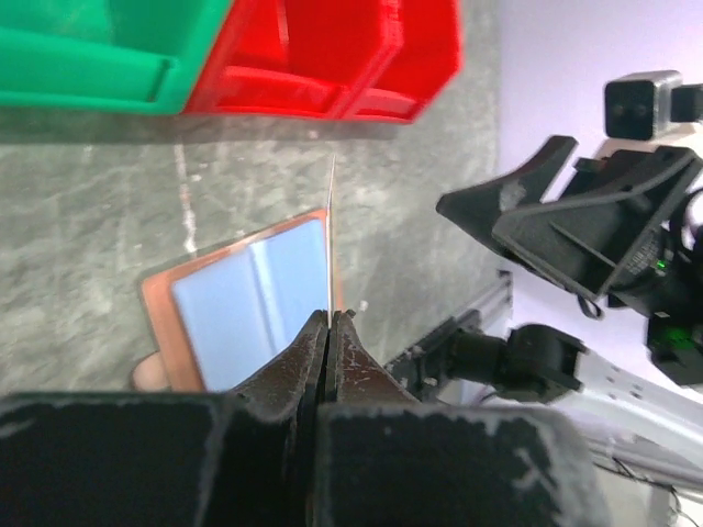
In camera coordinates, the surface at (196, 200) has a depth of 9.7 inches.
In this photo, of the holder @ (247, 306) and the surface at (435, 267), the one closer to the camera is the holder @ (247, 306).
In camera coordinates, the surface at (562, 302) has a depth of 30.0 inches.
Looking through the camera, the surface at (200, 206) is about 9.8 inches away.
The real-world distance between the surface at (446, 27) and the surface at (562, 302) is approximately 22.6 inches.
Looking through the camera, the surface at (155, 167) is about 8.8 inches away.
The segment joining the holder @ (247, 306) and the surface at (155, 167) has a length of 3.9 inches.
The surface at (331, 137) is at a depth of 13.5 inches.
